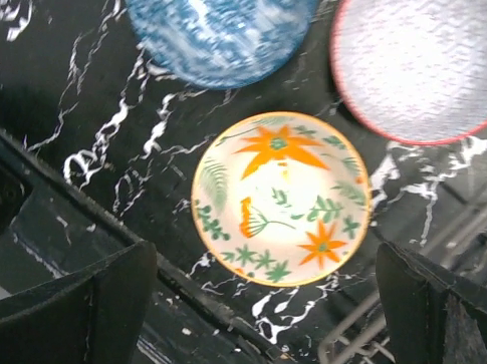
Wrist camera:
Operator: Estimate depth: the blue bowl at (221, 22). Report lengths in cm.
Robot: I'd say 28.4 cm.
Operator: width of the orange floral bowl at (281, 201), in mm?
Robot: Somewhere near 121 mm.
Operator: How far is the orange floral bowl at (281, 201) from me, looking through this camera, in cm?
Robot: Estimated at 31.4 cm.
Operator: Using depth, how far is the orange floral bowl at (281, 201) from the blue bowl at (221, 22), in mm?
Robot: I'd say 139 mm.
